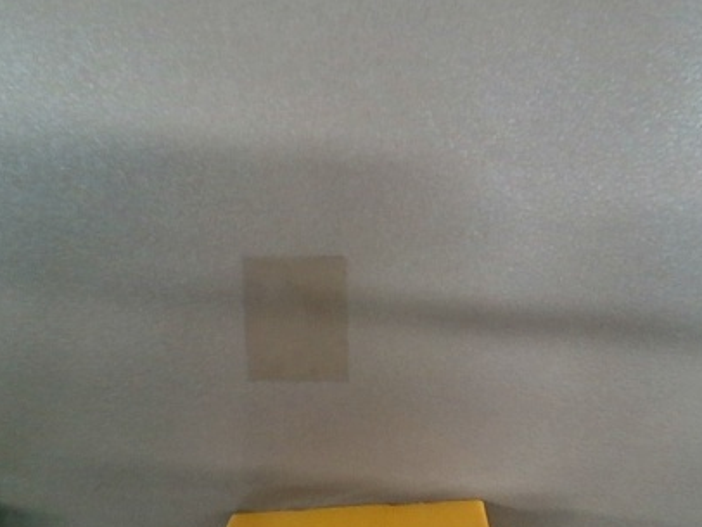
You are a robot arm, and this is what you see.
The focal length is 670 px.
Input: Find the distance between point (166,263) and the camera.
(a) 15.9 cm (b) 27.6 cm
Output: a
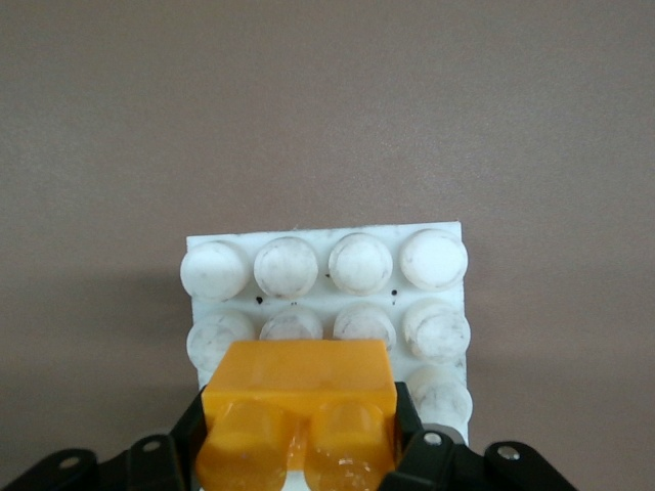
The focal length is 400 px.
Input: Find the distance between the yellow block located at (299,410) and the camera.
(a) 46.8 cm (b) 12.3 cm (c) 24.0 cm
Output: b
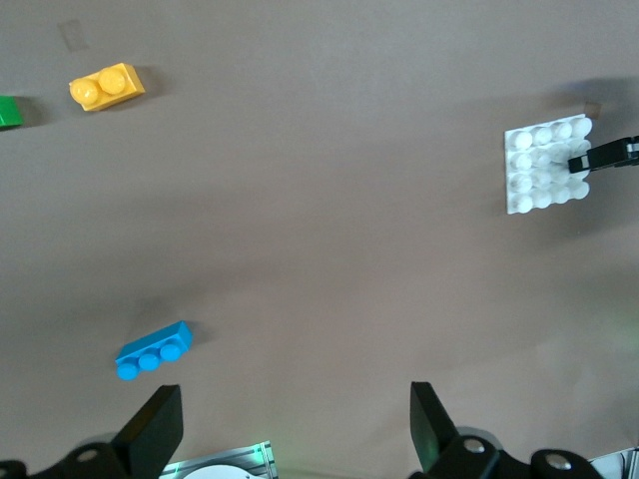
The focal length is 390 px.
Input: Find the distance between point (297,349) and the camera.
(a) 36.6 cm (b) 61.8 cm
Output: b
